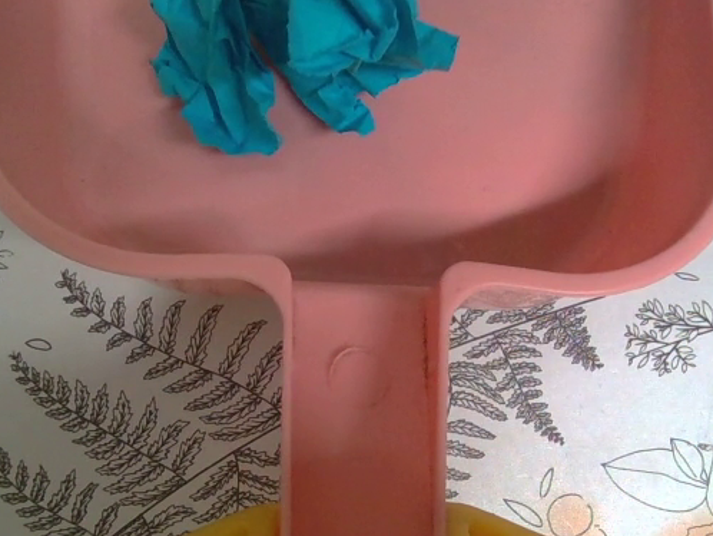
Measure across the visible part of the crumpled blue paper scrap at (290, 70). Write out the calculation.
Actual span ≈ 5.8 cm
Opposite edges: (155, 70), (431, 70)
Span in pixels = 431 − 155 = 276 px
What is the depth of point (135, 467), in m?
0.12
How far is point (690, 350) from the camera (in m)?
0.13
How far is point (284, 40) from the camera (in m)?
0.12
